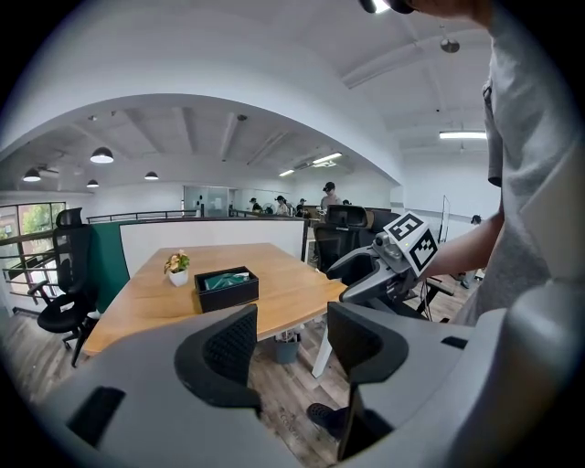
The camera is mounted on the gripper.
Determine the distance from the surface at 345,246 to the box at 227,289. 87.7 cm
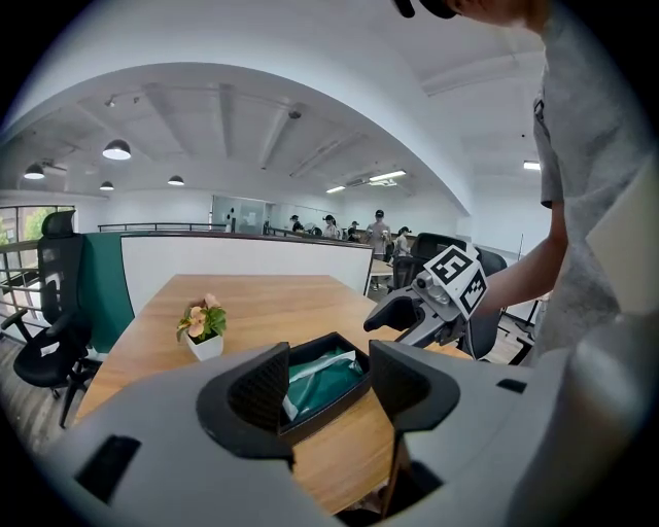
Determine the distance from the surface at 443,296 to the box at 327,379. 22.0 cm
